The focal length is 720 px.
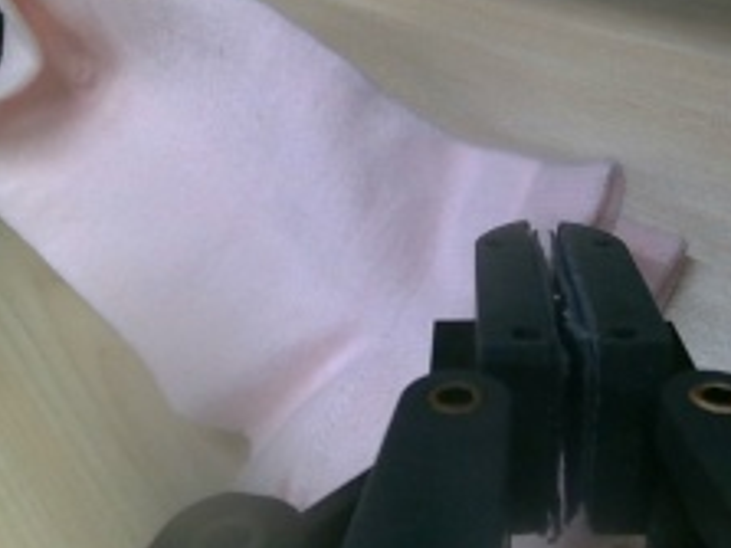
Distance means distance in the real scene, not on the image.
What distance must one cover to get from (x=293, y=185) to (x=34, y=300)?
0.359 feet

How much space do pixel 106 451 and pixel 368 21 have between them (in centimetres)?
12.8

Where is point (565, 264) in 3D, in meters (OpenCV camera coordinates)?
(0.026, -0.001, 0.089)

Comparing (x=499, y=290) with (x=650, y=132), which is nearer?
(x=499, y=290)

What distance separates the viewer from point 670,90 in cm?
14.2

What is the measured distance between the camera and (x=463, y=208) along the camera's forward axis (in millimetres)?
131

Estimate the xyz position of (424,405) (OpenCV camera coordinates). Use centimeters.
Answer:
(0.6, 1.2, 6.8)

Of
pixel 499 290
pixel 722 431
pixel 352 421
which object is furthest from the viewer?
pixel 352 421

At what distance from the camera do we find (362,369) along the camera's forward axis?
131 mm

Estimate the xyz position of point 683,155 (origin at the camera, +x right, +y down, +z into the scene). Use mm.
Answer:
(64, -24, 135)

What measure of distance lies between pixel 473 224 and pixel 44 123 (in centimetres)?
10.7

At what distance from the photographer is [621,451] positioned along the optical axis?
0.241 ft

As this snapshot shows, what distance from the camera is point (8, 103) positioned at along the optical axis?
0.172 metres

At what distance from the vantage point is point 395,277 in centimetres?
13.3

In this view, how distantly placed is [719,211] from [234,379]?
9.9 cm

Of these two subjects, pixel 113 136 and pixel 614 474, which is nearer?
pixel 614 474

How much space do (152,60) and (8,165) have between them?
41 millimetres

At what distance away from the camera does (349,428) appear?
4.90 inches

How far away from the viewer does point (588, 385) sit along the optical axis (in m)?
0.075

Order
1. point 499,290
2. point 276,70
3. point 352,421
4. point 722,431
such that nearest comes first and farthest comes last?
1. point 722,431
2. point 499,290
3. point 352,421
4. point 276,70

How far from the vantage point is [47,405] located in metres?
0.197

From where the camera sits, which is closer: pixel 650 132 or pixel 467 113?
pixel 650 132
